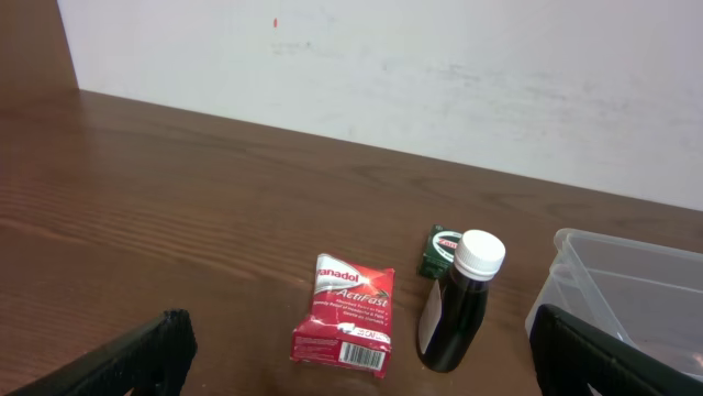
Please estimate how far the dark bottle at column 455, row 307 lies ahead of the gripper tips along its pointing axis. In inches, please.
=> 4.5 in along the approach axis.
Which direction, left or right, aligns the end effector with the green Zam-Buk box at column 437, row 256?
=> My answer: right.
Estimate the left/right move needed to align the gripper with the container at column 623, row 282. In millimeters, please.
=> I'd say 216 mm to the right.
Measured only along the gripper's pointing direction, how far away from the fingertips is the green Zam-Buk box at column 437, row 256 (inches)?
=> 8.7 in or so.
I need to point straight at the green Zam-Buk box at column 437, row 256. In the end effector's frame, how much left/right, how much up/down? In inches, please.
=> You'd move 3.2 in to the right and 5.3 in down.
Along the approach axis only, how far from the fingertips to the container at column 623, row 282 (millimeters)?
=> Approximately 156 mm.
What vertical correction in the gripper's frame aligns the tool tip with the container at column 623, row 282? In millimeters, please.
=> The TCP, moving up or down in the gripper frame to center on the container at column 623, row 282, needs to go 113 mm down.
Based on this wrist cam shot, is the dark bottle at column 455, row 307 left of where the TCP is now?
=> nope
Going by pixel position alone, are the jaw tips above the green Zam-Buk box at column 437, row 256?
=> Nope.
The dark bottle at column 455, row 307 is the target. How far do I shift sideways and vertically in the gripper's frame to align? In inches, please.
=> The in-plane displacement from the gripper axis to the dark bottle at column 455, row 307 amounts to 2.7 in to the right and 3.9 in down.
